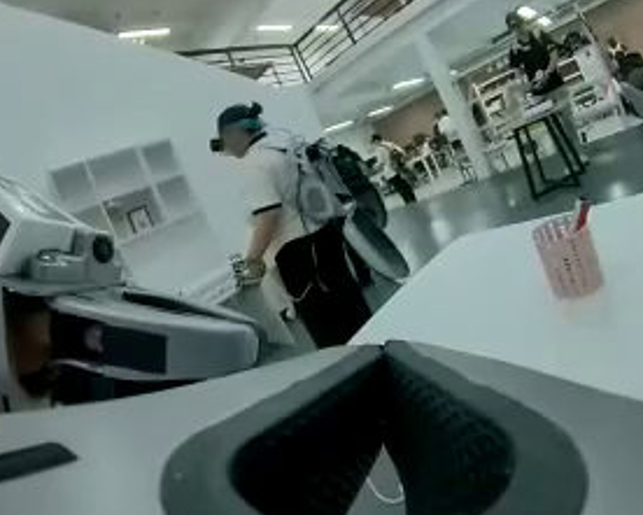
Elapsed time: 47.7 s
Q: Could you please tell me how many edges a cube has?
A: Twelve edges
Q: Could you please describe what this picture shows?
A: A tilted view from a gripper shows a white tabletop with a pink cup on it, a person in a cap and backpack standing nearby, and other people at tables in a large, bright room.
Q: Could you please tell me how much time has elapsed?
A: The elapsed time is 47.7 seconds.
Q: Find the distance between the spot at (574, 250) and the camera.
A: 0.42 meters
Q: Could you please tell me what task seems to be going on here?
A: The exact task isn't clear, but a gripper is held over a tabletop while people work around the room.
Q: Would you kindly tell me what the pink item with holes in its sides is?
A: A pen holder
